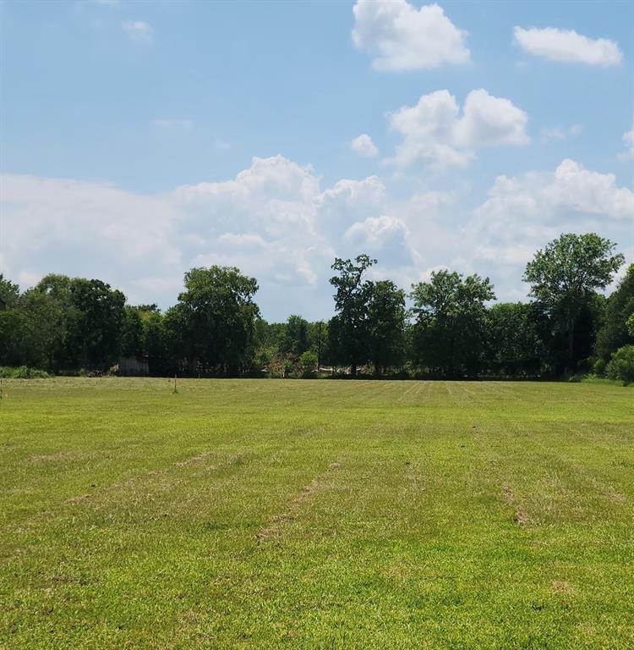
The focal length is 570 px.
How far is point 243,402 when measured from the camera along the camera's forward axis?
30891 millimetres

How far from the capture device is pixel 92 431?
57.1 feet

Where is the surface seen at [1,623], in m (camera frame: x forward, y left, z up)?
(4.98, 2.78, -2.62)

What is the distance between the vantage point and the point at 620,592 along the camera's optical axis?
18.8ft

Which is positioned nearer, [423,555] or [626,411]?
[423,555]

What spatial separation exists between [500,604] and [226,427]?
14.1 metres

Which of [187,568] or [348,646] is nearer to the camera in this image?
[348,646]

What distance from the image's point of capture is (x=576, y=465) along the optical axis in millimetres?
12539

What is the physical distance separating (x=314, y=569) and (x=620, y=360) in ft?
202

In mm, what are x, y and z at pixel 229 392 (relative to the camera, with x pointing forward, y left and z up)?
(41250, 6373, -4895)

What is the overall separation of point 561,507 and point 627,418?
17.0 m

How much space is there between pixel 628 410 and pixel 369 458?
1995 centimetres

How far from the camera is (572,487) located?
10.3m

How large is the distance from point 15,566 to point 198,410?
19.1 metres

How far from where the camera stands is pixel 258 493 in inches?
378

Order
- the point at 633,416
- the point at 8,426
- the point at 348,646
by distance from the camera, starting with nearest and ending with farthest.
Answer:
the point at 348,646
the point at 8,426
the point at 633,416

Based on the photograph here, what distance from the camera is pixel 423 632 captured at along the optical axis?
488 cm

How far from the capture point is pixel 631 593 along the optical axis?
18.7 feet

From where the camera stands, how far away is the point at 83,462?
40.4ft

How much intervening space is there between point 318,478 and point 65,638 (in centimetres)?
645

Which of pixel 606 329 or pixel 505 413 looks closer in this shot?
pixel 505 413

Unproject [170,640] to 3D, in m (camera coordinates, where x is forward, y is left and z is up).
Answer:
(4.73, 1.22, -2.63)

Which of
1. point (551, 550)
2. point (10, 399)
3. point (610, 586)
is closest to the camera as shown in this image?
point (610, 586)
